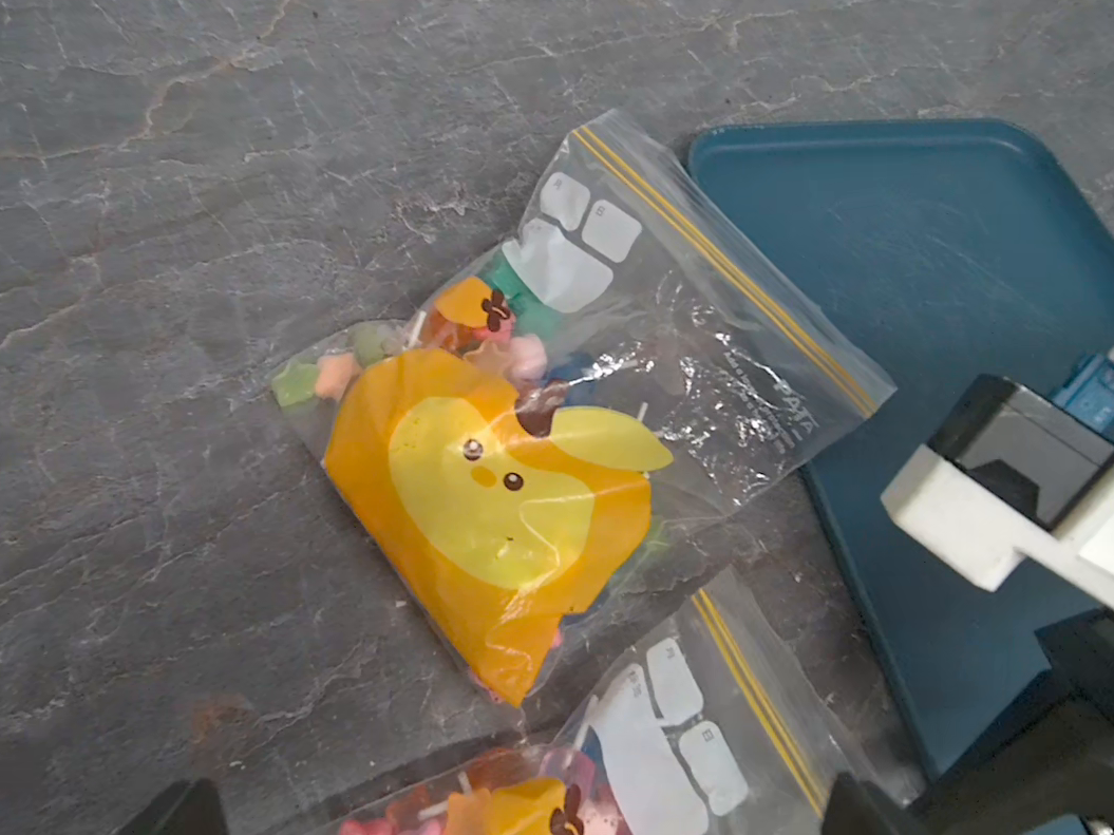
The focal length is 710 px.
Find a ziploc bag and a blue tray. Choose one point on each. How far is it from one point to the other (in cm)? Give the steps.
Ziploc bag: pixel (622, 374), depth ≈ 28.9 cm
Blue tray: pixel (924, 224), depth ≈ 42.8 cm
Difference across the image ≈ 22.3 cm
Depth difference = 42.8 − 28.9 = 13.9 cm
Total distance = √(difference across the image² + depth difference²) = √(22.3² + 13.9²) = 26.3 cm
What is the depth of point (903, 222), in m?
0.425
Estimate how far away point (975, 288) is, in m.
0.410
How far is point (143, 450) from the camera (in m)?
0.286
